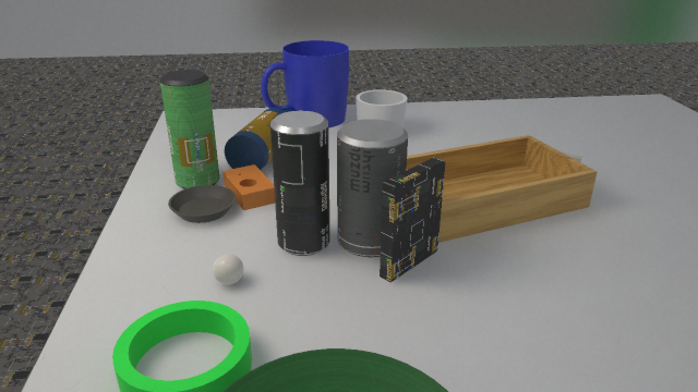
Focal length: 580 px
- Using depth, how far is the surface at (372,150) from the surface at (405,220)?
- 7 centimeters
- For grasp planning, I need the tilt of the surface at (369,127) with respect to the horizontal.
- 0°
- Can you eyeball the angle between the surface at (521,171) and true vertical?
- 89°
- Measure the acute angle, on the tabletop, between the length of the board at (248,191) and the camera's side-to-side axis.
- 62°
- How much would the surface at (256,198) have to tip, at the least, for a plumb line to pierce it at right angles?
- 89°
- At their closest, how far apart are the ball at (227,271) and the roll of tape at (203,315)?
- 5 centimeters
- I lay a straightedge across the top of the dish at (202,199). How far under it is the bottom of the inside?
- 1 centimeter
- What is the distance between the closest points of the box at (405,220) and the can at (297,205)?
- 7 centimeters
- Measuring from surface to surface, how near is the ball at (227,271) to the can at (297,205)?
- 5 centimeters
